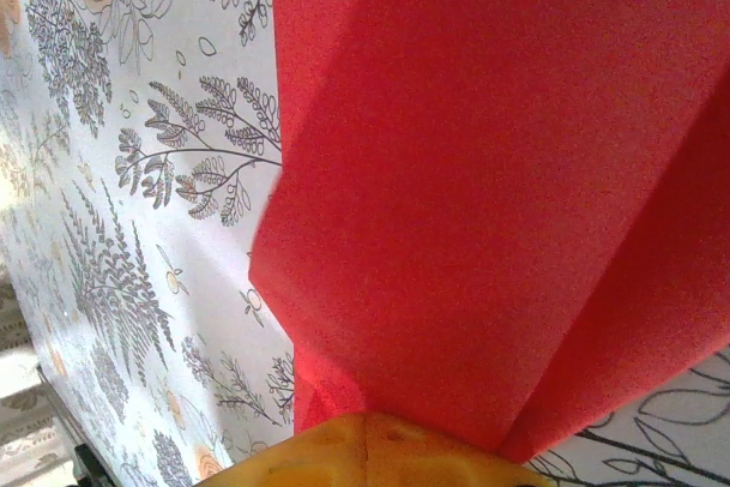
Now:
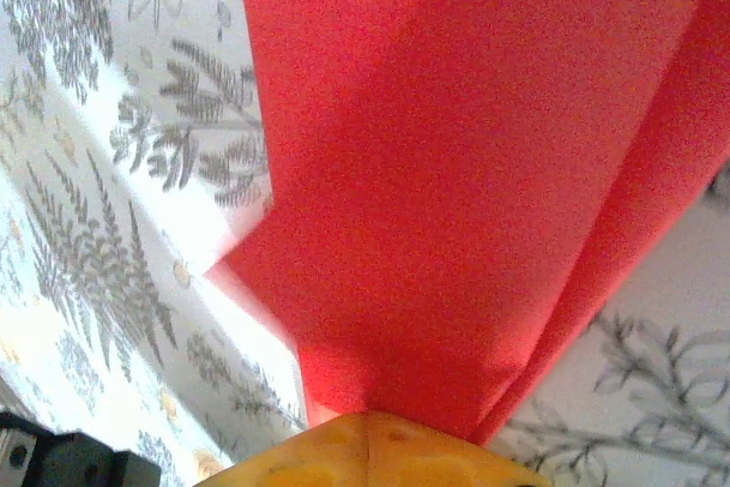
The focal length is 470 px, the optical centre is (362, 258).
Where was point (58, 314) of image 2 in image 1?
[91, 327]
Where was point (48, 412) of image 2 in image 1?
[90, 420]
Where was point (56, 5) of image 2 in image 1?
[73, 56]
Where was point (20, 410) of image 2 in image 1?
[70, 421]
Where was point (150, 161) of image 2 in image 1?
[143, 183]
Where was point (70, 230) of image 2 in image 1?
[94, 249]
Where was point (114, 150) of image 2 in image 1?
[118, 176]
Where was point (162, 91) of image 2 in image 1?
[146, 124]
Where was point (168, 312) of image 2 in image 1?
[166, 318]
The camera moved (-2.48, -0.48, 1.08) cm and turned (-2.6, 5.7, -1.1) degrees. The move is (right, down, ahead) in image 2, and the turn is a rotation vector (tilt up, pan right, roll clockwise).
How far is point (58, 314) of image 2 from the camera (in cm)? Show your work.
Match in image 1: (91, 327)
Lens distortion: small
With the camera's turn undone = (91, 327) rotated by (2.6, -5.7, 1.1) degrees = (25, 303)
Parallax in x = 25 − 58 = -33 px
Pixels from centre = 25 − 362 = -337 px
Depth = (focal length × move right − pixels from centre × move ahead) ÷ parallax = (470 × (-2.48) − (-337) × 1.08) ÷ (-33) = (-1165.6 − (-363.96)) ÷ (-33) = -801.64 ÷ (-33) = 24.3 cm
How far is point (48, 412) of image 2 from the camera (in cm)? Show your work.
Match in image 1: (90, 420)
Lens distortion: small
With the camera's turn undone = (90, 420) rotated by (2.6, -5.7, 1.1) degrees = (25, 400)
Parallax in x = 25 − 48 = -23 px
Pixels from centre = 25 − 362 = -337 px
Depth = (focal length × move right − pixels from centre × move ahead) ÷ parallax = (470 × (-2.48) − (-337) × 1.08) ÷ (-23) = (-1165.6 − (-363.96)) ÷ (-23) = -801.64 ÷ (-23) = 34.9 cm
